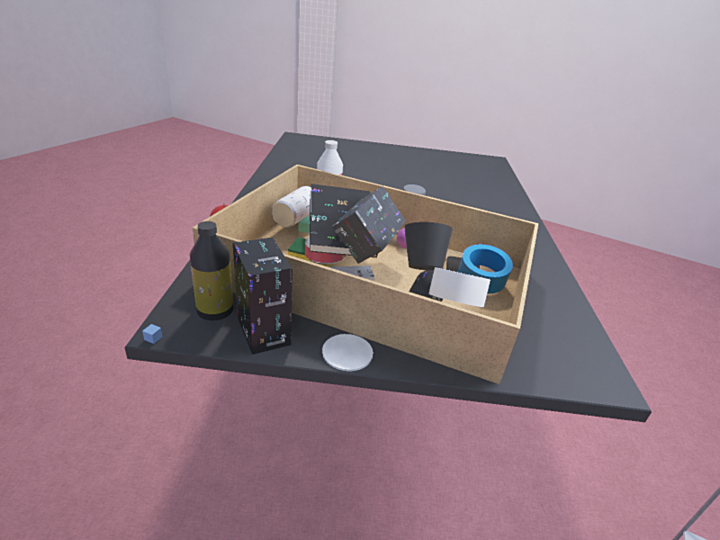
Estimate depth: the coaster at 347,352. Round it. I'd say 0.78 meters.
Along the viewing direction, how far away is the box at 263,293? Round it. It's 0.70 meters away.
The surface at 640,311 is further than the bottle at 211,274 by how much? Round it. I'd say 1.77 meters.
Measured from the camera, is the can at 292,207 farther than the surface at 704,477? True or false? False.
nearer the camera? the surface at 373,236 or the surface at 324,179 Going with the surface at 373,236.
